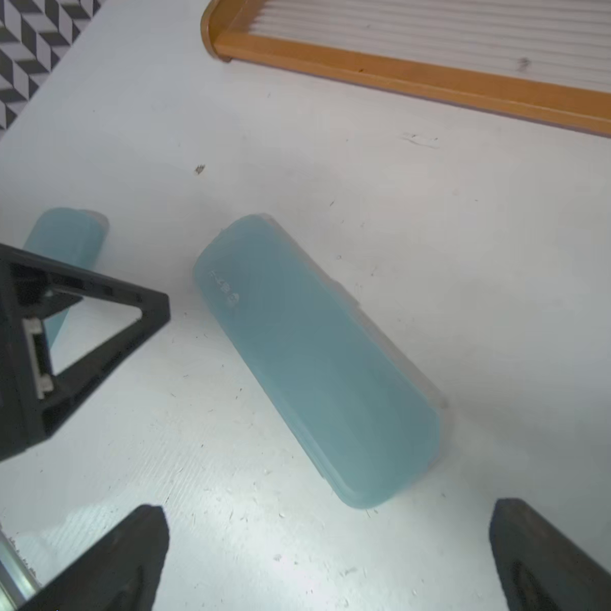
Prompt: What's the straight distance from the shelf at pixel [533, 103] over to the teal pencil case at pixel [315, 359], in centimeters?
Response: ~21.0 cm

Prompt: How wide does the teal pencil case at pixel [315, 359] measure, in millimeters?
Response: Probably around 85 mm.

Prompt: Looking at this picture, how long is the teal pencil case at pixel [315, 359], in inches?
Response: 8.7 in.

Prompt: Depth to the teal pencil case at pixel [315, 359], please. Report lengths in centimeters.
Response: Close to 23.4 cm.

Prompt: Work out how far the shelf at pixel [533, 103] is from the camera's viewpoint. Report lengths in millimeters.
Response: Looks like 221 mm.

